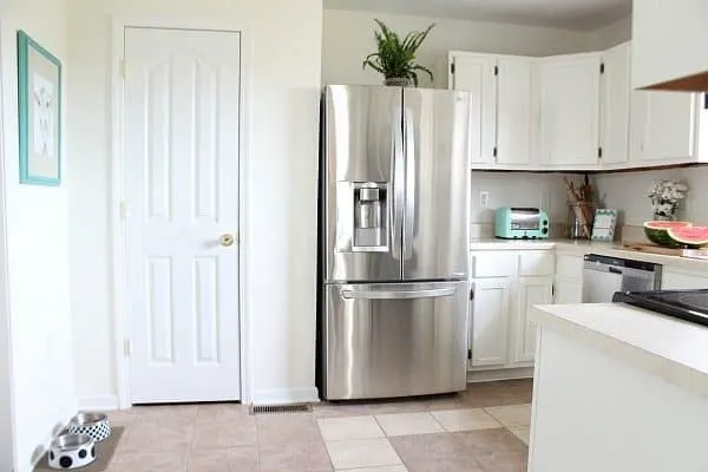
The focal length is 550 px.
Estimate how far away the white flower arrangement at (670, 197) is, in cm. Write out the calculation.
Edge pixels: (647, 194), (686, 194)
Physical span ≈ 23.7 cm
Apparent span = 686 - 647 = 39 px
Distance from the camera = focal length · physical span / apparent span = 550 · 23.7 / 39 = 334.2 cm
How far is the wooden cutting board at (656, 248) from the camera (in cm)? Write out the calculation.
Edge pixels: (622, 244), (682, 253)
Physical span ≈ 32.1 cm
Apparent span = √((682 - 622)² + (253 - 244)²) = 61 px
Distance from the camera = focal length · physical span / apparent span = 550 · 32.1 / 61 = 289.4 cm
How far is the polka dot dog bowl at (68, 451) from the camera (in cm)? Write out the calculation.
Edge pixels: (47, 452), (96, 452)
Physical span ≈ 21.2 cm
Apparent span = 96 - 47 = 49 px
Distance from the camera = focal length · physical span / apparent span = 550 · 21.2 / 49 = 238.0 cm
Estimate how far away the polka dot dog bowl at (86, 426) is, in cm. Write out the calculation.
Edge pixels: (67, 427), (111, 427)
Physical span ≈ 21.6 cm
Apparent span = 111 - 67 = 44 px
Distance from the camera = focal length · physical span / apparent span = 550 · 21.6 / 44 = 270.0 cm
